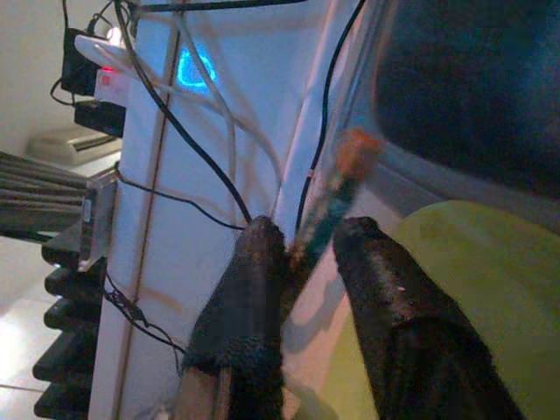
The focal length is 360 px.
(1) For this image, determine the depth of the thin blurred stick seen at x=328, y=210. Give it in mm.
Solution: The thin blurred stick seen at x=328, y=210 sits 93 millimetres from the camera.
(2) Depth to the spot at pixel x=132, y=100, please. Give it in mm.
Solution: From the lens, the spot at pixel x=132, y=100 is about 386 millimetres away.
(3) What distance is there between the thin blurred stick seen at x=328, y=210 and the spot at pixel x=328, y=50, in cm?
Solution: The 3D distance between the thin blurred stick seen at x=328, y=210 and the spot at pixel x=328, y=50 comes to 36 centimetres.
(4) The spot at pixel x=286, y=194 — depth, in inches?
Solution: The range from the camera to the spot at pixel x=286, y=194 is 18 inches.
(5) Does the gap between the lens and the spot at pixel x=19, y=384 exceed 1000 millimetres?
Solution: no
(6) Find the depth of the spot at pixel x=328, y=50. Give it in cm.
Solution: The spot at pixel x=328, y=50 sits 40 centimetres from the camera.
